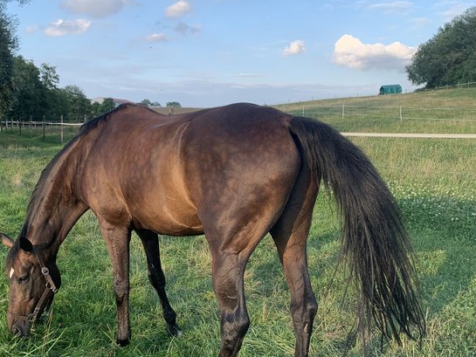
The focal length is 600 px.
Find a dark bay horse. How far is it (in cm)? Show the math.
Position in the image: (224, 208)
Edge pixels: (30, 198), (410, 245)
Size in the image = sqrt((410 - 30)**2 + (245 - 198)**2) = 383 px
True size ~ 198.0 cm
Depth = focal length * true size / size in the image = 600 * 198.0 / 383 = 310.2 cm
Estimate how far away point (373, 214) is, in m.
2.92
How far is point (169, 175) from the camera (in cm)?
329.8
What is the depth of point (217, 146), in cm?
305.6
